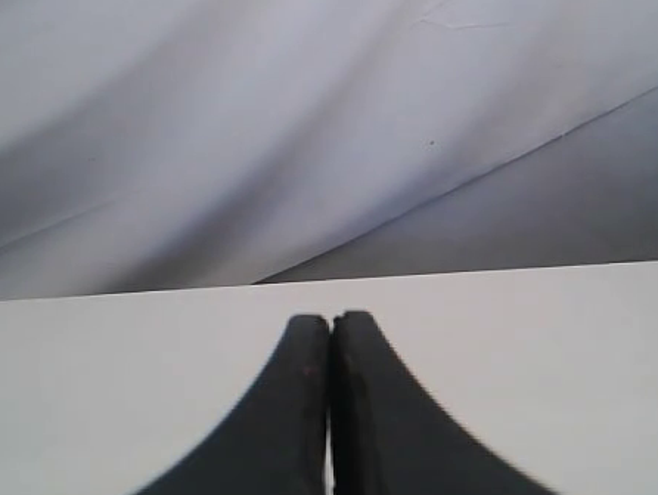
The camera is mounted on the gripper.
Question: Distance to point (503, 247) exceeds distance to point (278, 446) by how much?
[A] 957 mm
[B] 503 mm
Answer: A

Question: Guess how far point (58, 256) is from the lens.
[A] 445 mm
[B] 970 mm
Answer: B

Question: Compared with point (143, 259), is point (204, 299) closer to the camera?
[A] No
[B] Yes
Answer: B

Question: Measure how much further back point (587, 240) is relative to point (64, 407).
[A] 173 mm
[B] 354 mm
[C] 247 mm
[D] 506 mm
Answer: D

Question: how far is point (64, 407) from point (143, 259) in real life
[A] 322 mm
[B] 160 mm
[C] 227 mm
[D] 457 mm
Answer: D

